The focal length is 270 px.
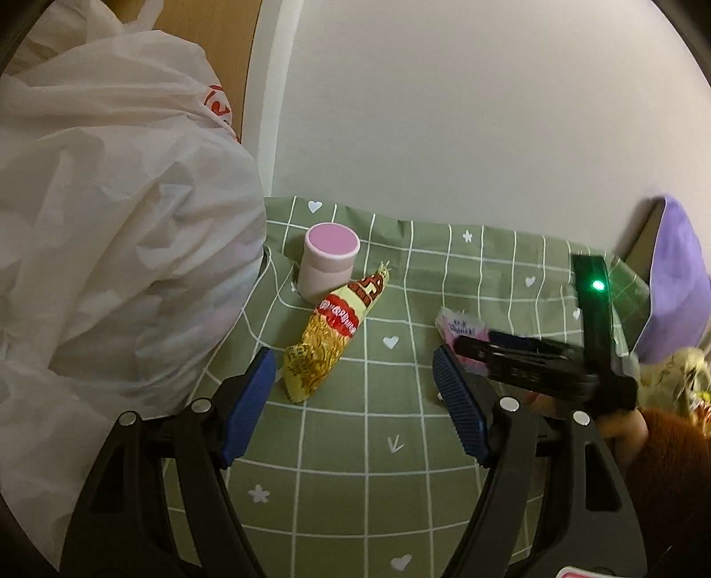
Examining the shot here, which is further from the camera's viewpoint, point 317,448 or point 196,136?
point 317,448

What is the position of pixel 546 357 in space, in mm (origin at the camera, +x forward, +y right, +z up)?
(158, 142, -52)

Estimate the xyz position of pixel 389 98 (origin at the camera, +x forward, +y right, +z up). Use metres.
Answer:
(0.217, 0.036, 0.183)

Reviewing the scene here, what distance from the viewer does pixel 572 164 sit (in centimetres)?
23.7

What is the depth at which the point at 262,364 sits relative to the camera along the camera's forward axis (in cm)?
9.8

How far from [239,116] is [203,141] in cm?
10.2

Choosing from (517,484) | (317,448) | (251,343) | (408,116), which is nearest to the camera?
(517,484)

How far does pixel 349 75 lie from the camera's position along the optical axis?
0.661ft

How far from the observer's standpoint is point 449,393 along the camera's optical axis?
0.093m

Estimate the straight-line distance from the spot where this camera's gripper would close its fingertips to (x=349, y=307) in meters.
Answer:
0.093

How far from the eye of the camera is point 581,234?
30.6cm

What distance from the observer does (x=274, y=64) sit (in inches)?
6.44

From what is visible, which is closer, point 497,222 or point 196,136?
point 196,136

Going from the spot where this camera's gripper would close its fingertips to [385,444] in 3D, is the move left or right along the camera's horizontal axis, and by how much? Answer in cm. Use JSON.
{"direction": "right", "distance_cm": 2.5}

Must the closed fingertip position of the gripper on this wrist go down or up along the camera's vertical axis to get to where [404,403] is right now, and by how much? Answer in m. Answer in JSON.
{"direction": "down", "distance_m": 0.064}

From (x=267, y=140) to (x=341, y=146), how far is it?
7.6 cm

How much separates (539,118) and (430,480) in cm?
37.3

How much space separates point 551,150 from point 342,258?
0.934 ft

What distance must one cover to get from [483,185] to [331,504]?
13.49 inches

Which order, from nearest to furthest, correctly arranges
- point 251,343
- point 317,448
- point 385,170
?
point 317,448
point 251,343
point 385,170

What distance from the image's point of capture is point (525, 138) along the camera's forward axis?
22.9 cm

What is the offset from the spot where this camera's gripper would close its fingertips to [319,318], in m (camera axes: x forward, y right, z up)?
(0.078, -0.026, 0.011)

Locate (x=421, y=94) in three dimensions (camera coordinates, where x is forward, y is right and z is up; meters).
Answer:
(0.212, 0.068, 0.188)

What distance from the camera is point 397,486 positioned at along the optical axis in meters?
0.160

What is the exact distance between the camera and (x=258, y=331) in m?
0.217

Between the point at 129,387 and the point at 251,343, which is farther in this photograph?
the point at 251,343

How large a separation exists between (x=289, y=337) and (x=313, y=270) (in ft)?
0.210
